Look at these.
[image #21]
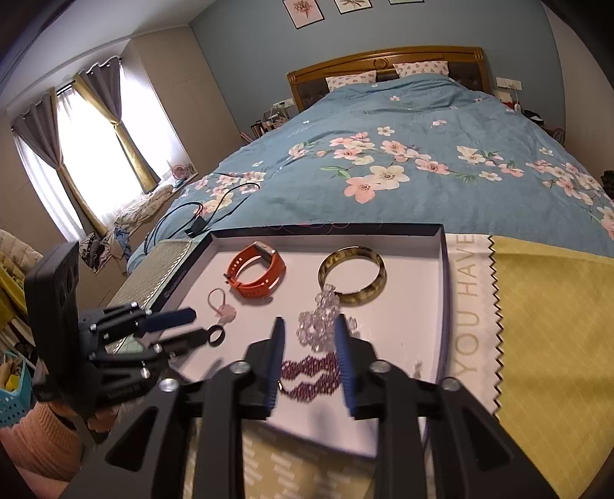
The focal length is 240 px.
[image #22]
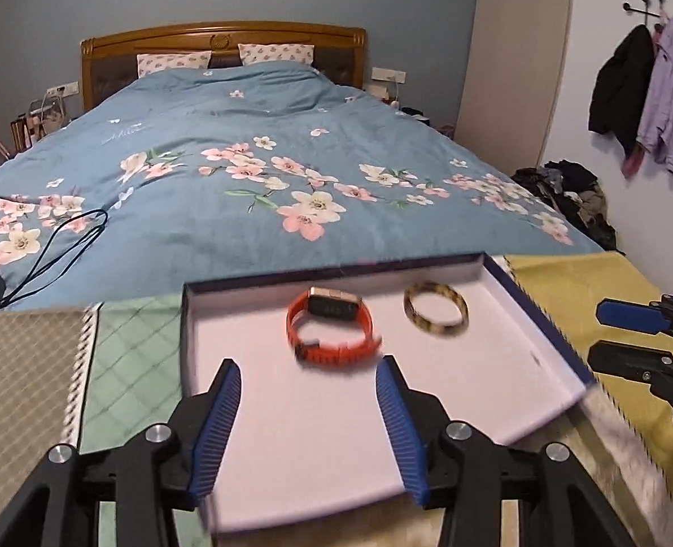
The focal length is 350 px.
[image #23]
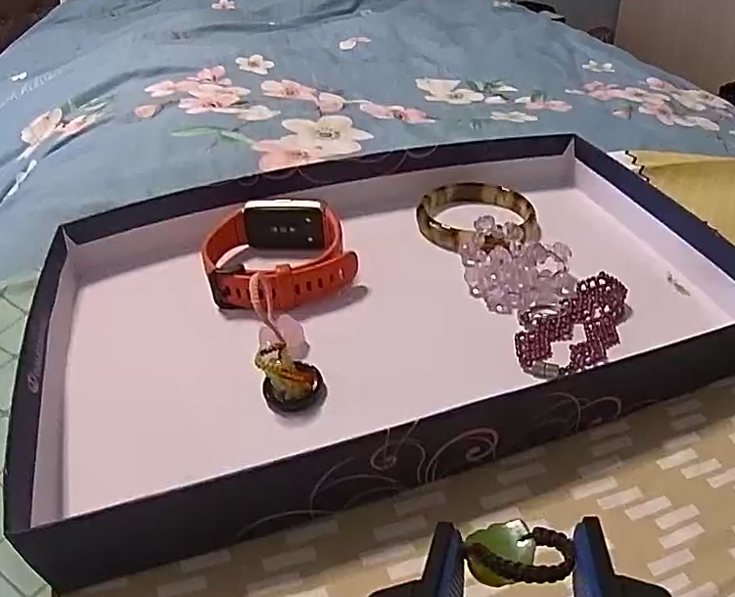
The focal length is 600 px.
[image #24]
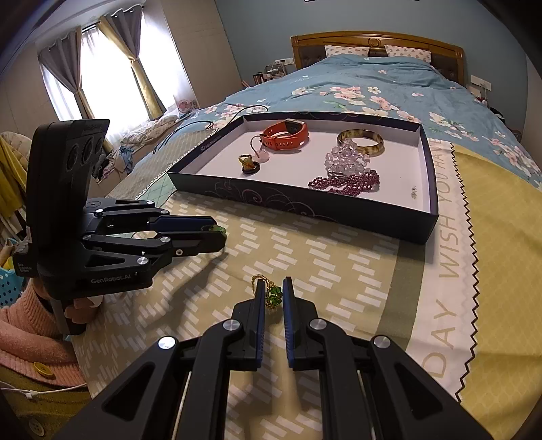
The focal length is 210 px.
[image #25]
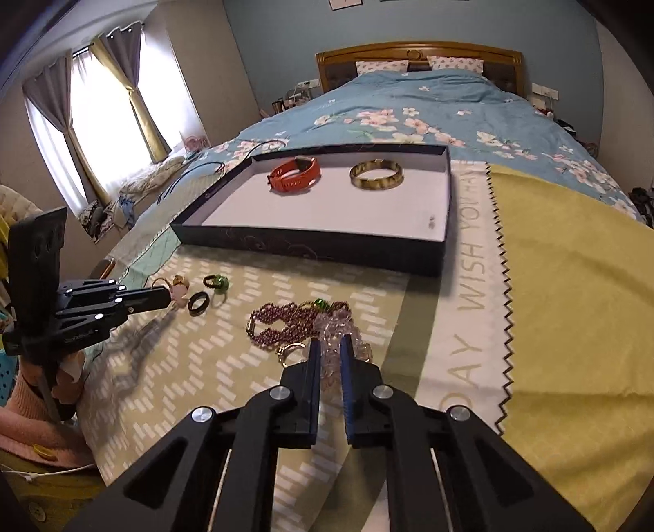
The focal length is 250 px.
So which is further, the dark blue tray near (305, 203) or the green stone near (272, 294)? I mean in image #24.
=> The dark blue tray.
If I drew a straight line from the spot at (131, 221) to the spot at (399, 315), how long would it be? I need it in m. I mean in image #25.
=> 2.243 m.
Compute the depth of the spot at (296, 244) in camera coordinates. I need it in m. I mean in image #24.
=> 0.161 m.
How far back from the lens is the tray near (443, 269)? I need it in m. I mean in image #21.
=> 0.165 m.
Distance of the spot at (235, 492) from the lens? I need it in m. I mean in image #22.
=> 0.162 m.
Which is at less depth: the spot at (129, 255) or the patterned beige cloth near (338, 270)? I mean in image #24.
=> The spot at (129, 255).
